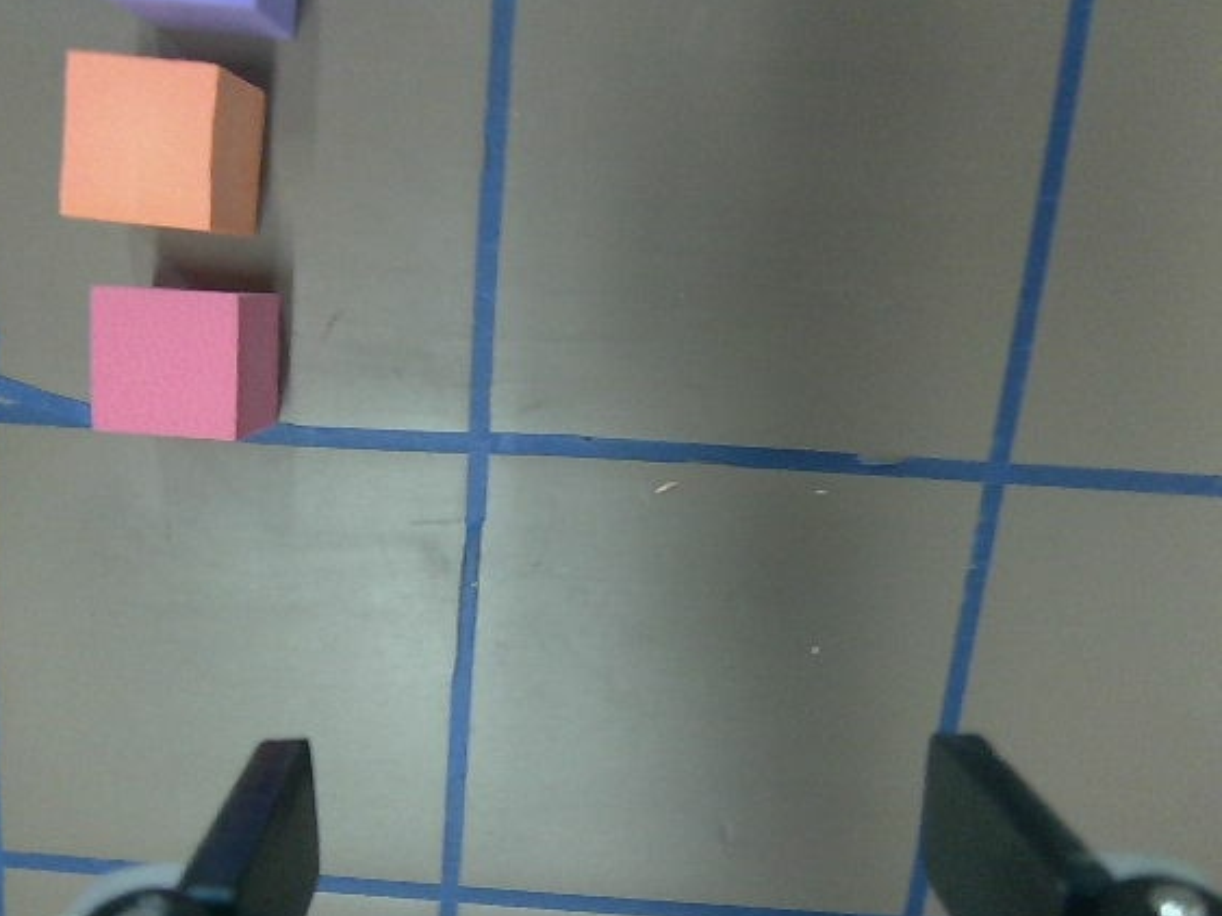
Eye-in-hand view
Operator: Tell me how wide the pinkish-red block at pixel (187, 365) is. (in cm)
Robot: 7.7cm
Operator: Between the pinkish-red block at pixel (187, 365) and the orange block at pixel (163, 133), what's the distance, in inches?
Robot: 3.5in
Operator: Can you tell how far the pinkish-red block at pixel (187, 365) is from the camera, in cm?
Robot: 40.7cm
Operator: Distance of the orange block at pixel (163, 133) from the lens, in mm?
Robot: 384mm
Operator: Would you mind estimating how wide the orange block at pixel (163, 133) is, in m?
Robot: 0.078m
